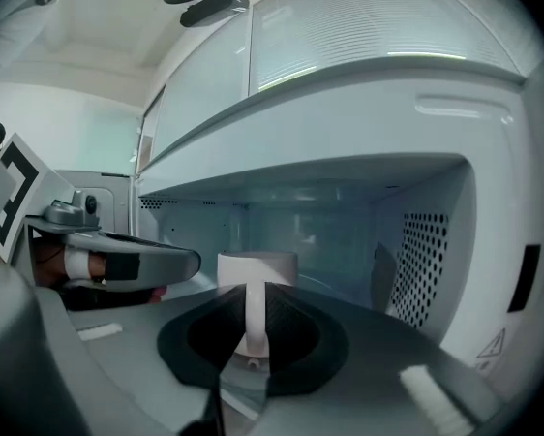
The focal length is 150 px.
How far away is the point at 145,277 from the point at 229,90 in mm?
781

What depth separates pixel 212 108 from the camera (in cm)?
59.5

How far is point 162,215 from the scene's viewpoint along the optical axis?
8.05 inches

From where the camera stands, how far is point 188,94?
0.76m

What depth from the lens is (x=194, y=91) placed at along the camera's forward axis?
72.0cm

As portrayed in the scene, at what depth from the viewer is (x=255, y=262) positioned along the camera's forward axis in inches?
4.32

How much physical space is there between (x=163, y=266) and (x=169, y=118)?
1.44m

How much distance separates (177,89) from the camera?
2.936ft

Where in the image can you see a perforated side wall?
(419, 251)

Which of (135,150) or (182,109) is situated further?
(135,150)

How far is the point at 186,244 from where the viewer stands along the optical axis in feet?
0.81

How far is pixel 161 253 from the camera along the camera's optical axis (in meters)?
0.09

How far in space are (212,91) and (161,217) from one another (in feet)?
2.64

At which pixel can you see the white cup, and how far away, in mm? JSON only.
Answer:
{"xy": [256, 269], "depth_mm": 109}

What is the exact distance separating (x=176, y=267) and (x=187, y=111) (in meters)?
1.09

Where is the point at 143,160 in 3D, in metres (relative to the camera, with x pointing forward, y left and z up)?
(1.771, 2.064, 0.933)

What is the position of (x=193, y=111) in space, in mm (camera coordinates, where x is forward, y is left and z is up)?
(701, 476, 653)
